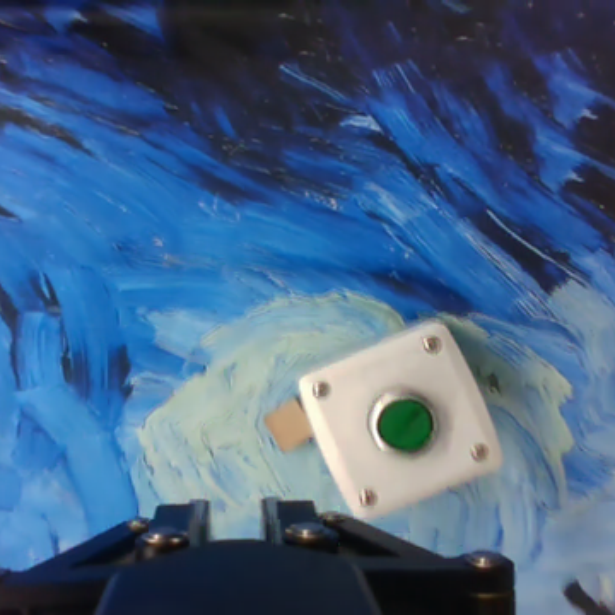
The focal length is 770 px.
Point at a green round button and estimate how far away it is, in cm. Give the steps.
Position in the image: (405, 421)
Edge pixels: (378, 425), (433, 425)
Apparent span = 433 - 378 = 55 px
True span ≈ 2.2 cm
Distance = focal length · true span / apparent span = 770 · 2.2 / 55 = 30.8 cm
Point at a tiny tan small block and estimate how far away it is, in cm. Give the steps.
Position in the image: (287, 421)
Edge pixels: (279, 407), (300, 445)
Apparent span = √((300 - 279)² + (445 - 407)²) = 43 px
True span ≈ 2.2 cm
Distance = focal length · true span / apparent span = 770 · 2.2 / 43 = 39.4 cm
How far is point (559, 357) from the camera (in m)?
0.393
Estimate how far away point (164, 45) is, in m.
0.403
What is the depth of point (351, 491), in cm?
32.5
